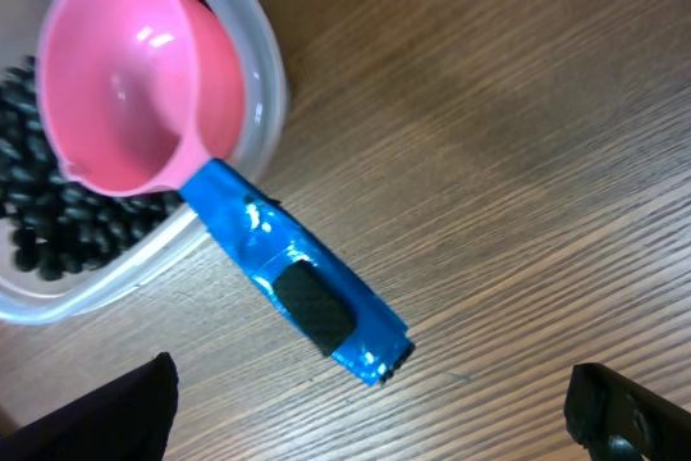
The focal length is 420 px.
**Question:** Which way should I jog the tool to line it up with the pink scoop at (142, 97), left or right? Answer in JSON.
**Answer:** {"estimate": "left"}

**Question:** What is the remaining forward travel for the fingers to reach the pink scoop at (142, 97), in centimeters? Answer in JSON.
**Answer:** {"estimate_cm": 10.1}

